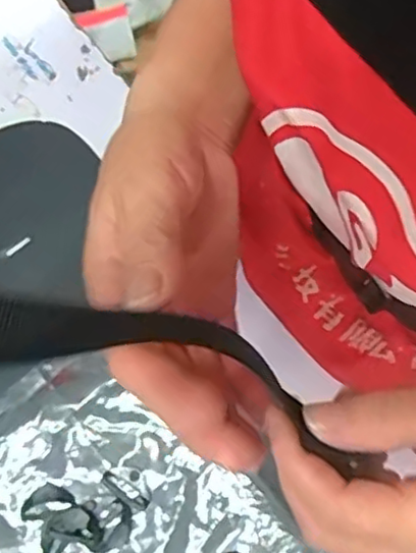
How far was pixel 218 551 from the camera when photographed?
14.68 inches

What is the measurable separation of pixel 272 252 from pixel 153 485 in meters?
0.151

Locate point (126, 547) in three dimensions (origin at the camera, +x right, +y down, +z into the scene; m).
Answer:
(-0.044, 0.149, 0.375)

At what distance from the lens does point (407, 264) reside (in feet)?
0.784

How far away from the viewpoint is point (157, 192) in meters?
0.233

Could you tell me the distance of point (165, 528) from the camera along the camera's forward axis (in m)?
0.379

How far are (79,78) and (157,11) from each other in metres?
0.535

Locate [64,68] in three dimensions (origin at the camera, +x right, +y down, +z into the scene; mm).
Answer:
(-101, -148, 455)

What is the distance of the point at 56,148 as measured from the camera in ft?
1.453

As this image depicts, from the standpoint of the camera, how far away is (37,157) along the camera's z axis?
0.441m

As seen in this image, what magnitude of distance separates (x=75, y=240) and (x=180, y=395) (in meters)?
0.223

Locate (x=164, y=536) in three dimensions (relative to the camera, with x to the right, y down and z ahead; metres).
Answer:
(-0.024, 0.145, 0.378)

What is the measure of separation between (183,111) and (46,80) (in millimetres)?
216

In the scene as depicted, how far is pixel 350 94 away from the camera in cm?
22.7

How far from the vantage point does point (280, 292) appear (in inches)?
14.30

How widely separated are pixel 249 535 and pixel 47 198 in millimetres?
244

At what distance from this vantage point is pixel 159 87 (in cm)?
28.3
